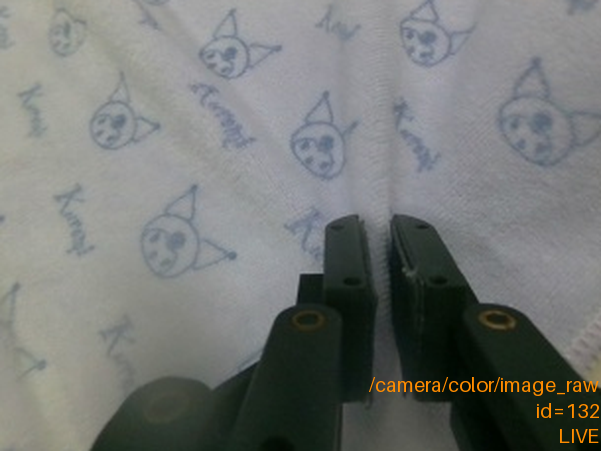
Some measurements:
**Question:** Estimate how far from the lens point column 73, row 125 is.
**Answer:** 17.4 cm

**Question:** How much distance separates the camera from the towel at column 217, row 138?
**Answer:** 14.2 cm

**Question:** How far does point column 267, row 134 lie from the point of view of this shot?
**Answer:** 14.0 cm

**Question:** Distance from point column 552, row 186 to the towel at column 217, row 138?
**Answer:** 10.0 cm

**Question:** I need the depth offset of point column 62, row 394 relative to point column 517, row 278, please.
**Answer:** 3.7 cm

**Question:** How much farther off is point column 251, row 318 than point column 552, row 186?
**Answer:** 2.3 cm

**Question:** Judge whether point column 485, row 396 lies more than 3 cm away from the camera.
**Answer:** Yes

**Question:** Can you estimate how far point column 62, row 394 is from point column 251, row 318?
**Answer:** 6.3 cm

